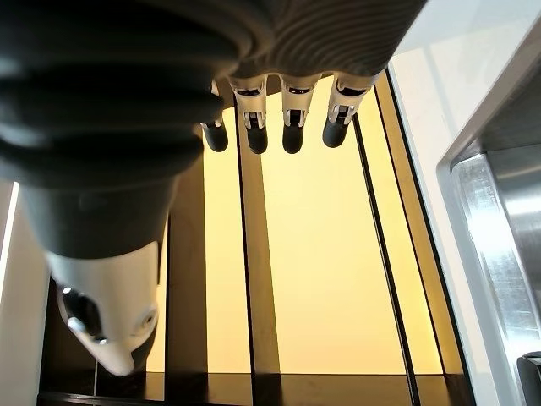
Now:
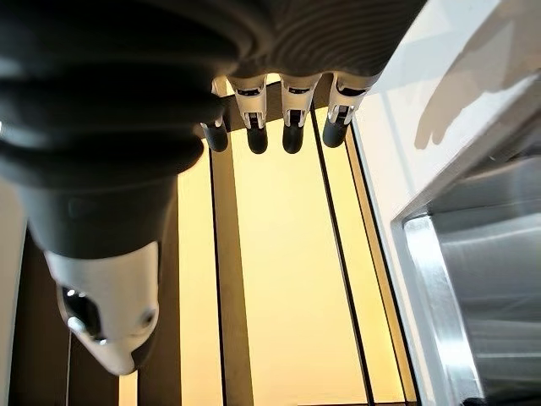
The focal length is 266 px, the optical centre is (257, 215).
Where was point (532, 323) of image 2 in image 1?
out of view
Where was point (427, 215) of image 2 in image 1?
[480, 153]
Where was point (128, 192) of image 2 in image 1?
on the gripper
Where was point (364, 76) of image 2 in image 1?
on the gripper
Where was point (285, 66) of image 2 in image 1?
on the gripper
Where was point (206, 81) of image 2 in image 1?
on the gripper
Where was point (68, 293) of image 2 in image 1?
on the gripper
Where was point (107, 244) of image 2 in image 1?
on the gripper
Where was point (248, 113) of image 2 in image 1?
on the gripper
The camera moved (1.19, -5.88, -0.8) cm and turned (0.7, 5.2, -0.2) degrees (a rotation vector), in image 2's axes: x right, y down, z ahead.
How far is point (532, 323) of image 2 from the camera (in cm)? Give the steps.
In image 1: out of view, so can't triangulate
Estimated depth ~ 27.0 cm
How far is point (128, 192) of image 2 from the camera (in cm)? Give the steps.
In image 1: it moves with the camera, so can't triangulate
Estimated depth ~ 6.0 cm
